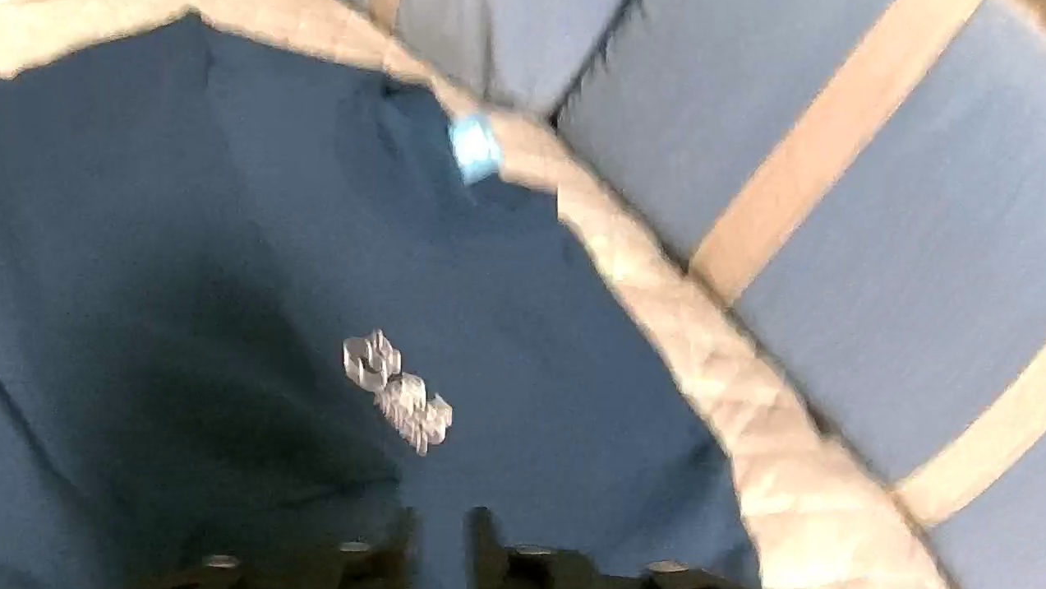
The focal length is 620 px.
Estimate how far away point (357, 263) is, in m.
0.321
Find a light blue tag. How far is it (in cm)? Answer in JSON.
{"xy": [473, 146], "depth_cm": 38.8}
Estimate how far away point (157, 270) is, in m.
0.275
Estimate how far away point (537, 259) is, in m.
0.354
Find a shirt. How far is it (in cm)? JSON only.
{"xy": [124, 294], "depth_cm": 26.0}
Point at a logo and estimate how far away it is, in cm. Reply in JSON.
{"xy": [399, 392], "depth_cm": 28.4}
